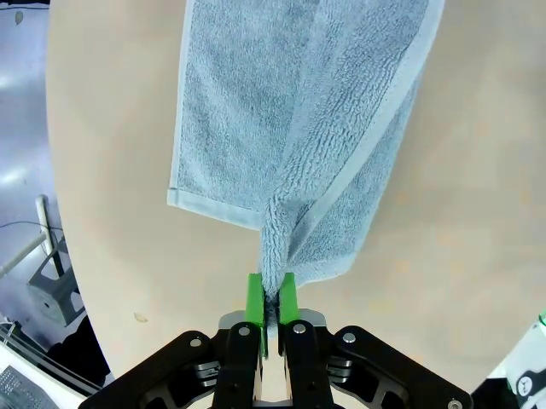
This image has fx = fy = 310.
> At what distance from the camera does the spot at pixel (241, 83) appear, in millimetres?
212 millimetres
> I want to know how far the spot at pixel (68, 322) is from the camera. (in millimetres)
1263 millimetres
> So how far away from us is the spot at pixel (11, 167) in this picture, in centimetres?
143.6 centimetres
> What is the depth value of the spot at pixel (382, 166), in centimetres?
21.9 centimetres
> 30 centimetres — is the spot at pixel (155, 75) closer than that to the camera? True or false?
true
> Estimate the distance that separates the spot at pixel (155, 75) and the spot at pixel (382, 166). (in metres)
0.190 metres
